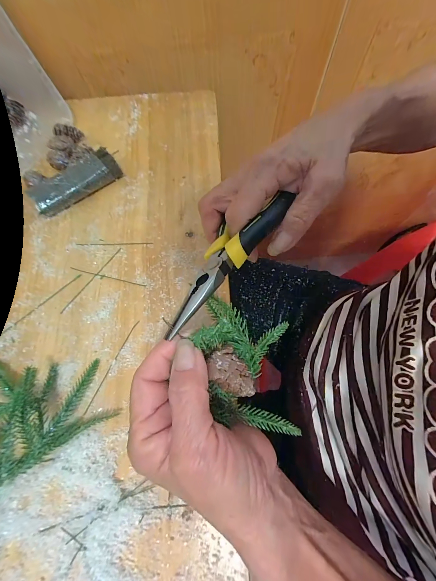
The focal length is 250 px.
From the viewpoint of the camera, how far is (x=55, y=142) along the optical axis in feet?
1.033

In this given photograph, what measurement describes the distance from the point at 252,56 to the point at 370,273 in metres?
0.601

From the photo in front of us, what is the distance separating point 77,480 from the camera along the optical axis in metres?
0.203

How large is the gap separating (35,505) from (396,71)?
2.412 ft

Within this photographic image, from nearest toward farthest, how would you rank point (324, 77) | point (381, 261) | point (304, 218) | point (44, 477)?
point (304, 218)
point (44, 477)
point (324, 77)
point (381, 261)

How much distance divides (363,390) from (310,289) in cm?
19.9

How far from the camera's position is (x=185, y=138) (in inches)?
13.24

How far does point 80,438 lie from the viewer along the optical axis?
213mm

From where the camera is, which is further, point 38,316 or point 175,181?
point 175,181

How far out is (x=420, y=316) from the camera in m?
0.198

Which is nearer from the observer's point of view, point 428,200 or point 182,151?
point 182,151

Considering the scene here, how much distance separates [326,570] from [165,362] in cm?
14.4

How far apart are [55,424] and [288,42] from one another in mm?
568

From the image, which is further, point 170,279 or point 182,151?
point 182,151

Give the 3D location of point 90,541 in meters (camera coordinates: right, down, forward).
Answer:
(-0.096, 0.190, 0.188)

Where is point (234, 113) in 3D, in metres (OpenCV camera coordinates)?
(0.031, -0.327, 0.460)

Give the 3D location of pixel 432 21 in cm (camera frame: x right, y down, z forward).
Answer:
(31.2, -39.1, 36.1)

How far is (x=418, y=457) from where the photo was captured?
164 mm

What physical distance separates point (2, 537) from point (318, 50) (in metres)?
0.679

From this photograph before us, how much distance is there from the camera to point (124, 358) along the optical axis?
23.9 centimetres

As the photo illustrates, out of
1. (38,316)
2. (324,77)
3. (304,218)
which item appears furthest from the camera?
(324,77)

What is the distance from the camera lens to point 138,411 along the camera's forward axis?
0.144m

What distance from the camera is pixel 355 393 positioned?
0.249m
